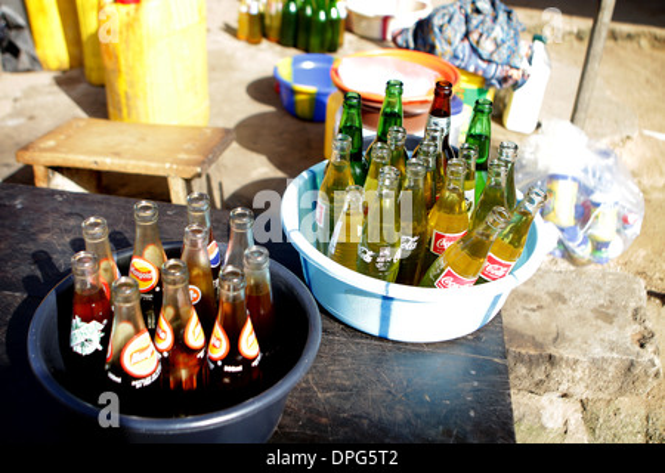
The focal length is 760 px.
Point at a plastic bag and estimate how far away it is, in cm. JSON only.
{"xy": [581, 192], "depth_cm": 222.0}
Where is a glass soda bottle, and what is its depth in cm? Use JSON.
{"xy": [148, 260], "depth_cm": 100.1}
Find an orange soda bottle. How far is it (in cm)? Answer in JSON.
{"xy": [466, 254], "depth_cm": 104.6}
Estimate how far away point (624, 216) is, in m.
2.15
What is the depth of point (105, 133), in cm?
196.2
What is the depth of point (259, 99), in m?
3.14
